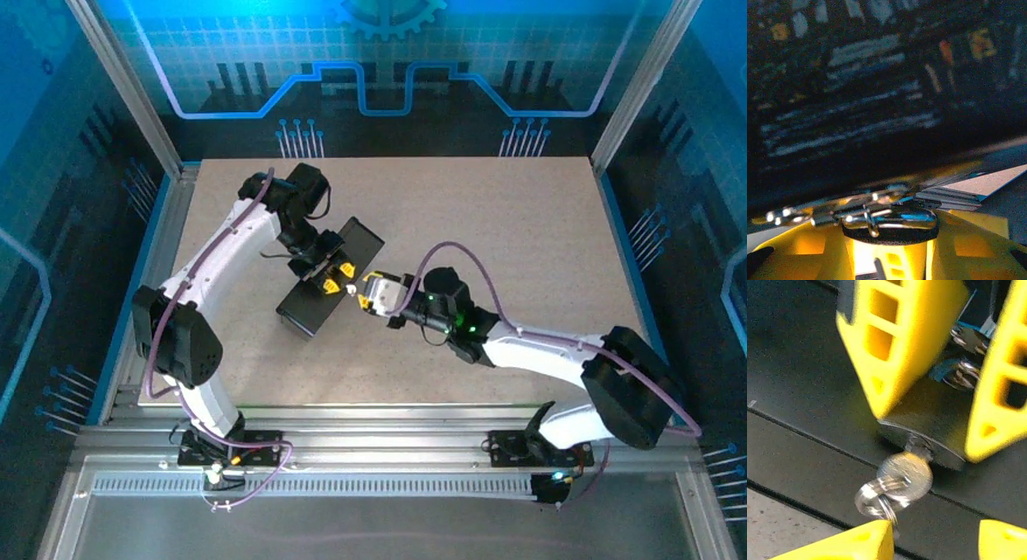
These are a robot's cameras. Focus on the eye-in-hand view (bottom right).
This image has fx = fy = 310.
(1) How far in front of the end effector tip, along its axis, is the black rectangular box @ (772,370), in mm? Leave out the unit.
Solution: 48
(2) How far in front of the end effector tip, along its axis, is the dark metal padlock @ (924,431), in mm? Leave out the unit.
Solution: 23
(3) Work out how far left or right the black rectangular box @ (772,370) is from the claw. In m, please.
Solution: left by 0.064
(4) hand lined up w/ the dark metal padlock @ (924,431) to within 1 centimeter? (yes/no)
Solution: no
